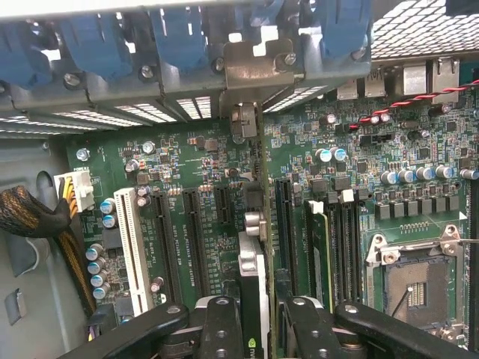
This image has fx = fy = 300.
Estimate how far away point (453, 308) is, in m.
0.22
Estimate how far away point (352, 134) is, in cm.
20.0
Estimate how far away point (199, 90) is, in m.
0.09
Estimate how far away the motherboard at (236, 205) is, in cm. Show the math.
Actual span: about 26.7 cm
Edges: (94, 198), (470, 218)
Apparent span = sqrt((470 - 94)^2 + (218 - 198)^2) = 377 px
Depth = focal length * actual span / apparent span = 300 * 26.7 / 377 = 21.2 cm
